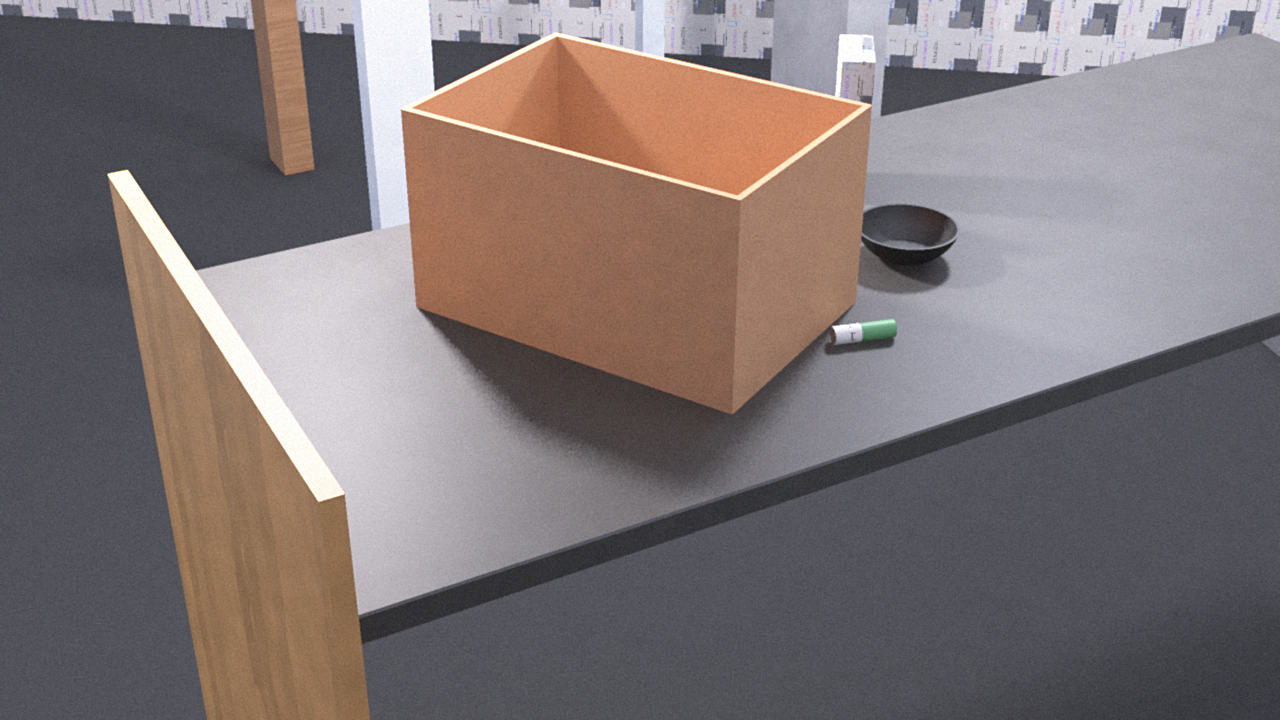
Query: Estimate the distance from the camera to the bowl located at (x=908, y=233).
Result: roughly 181 cm
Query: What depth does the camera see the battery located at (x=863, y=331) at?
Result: roughly 161 cm
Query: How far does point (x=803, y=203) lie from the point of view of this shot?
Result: roughly 150 cm
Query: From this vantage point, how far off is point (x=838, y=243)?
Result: roughly 160 cm
